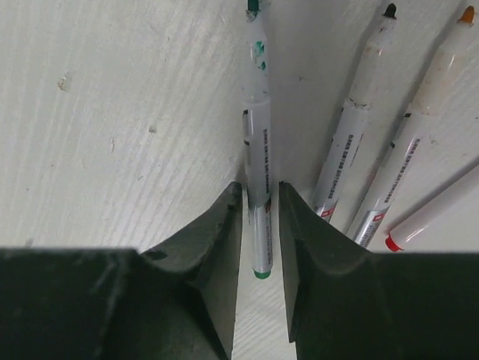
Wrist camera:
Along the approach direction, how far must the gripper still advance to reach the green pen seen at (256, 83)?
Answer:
1.2cm forward.
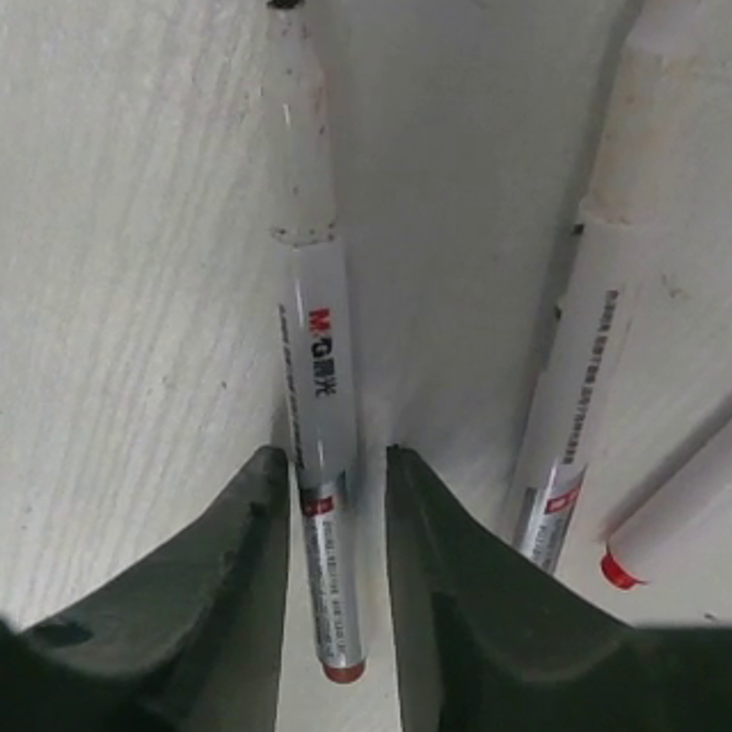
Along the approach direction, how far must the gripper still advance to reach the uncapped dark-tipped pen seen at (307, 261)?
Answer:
0.8cm forward.
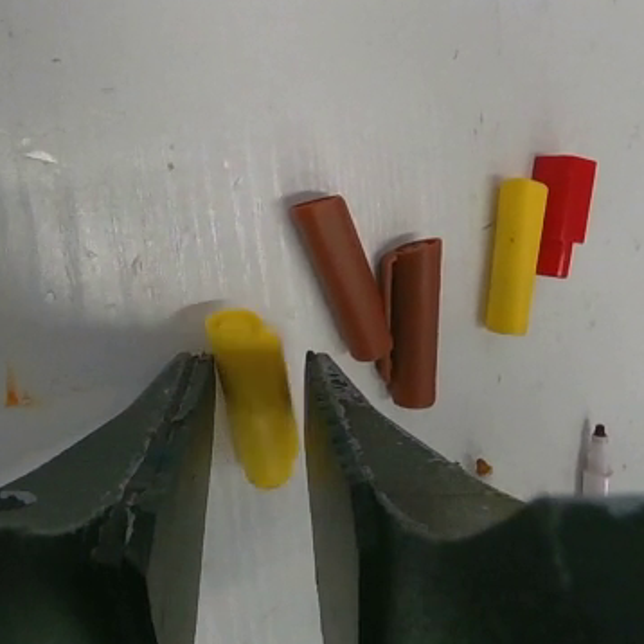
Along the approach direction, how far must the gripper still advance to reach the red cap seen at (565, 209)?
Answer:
5.6cm forward.
